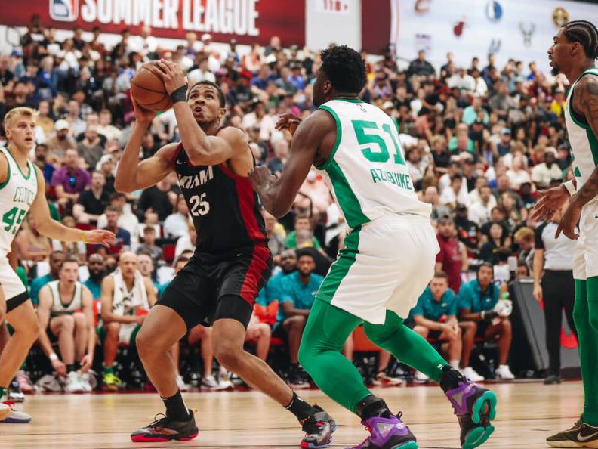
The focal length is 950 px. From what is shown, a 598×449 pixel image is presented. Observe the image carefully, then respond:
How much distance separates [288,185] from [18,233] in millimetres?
7619

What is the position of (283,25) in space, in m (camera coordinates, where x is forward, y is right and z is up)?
(25.02, -0.41, 5.24)

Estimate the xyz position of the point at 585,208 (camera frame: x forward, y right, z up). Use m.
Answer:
(4.78, 1.45, 0.08)

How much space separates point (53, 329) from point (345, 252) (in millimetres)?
6904

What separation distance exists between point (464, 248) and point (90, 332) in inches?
239

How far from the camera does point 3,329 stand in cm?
821

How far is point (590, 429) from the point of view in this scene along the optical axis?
460 centimetres

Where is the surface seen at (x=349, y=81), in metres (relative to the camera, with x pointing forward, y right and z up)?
(4.42, 0.23, 0.67)

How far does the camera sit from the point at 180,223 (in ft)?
43.6

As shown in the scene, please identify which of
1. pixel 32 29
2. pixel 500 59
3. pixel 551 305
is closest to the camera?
pixel 551 305

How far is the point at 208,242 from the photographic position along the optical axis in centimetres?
536

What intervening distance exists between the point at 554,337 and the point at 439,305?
177cm

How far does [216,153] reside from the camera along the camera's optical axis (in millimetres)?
4787

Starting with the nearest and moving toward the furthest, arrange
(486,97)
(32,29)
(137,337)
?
1. (137,337)
2. (32,29)
3. (486,97)

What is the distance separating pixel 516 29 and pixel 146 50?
1300 cm

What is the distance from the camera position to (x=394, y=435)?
156 inches

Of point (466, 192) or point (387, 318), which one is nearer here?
point (387, 318)

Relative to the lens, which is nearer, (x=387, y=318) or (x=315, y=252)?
(x=387, y=318)

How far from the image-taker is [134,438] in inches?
205

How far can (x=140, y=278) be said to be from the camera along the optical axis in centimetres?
1096

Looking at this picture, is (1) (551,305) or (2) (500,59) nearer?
(1) (551,305)

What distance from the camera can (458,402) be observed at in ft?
13.9

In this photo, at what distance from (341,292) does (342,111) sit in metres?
0.82
